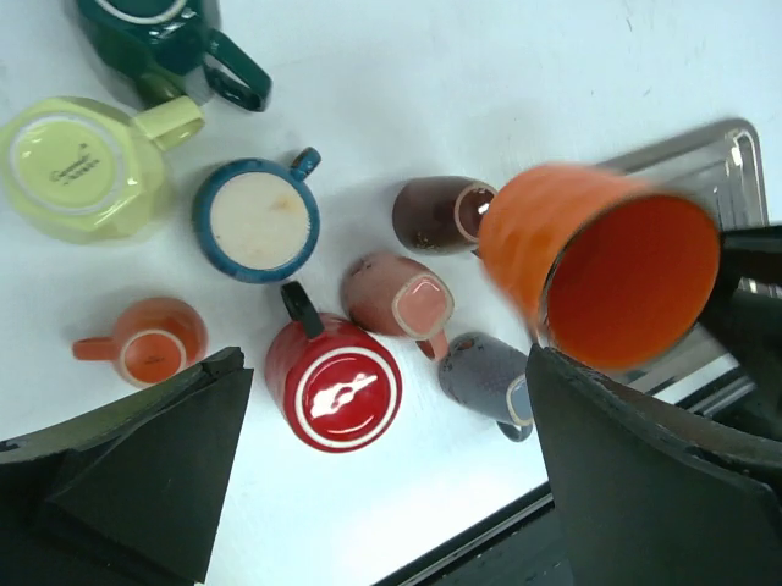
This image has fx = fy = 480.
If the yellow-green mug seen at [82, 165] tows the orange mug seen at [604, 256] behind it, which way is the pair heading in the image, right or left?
left
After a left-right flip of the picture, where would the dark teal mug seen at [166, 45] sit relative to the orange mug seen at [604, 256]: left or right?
right
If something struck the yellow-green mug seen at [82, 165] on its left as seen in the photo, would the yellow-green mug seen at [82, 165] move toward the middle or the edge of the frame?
the middle
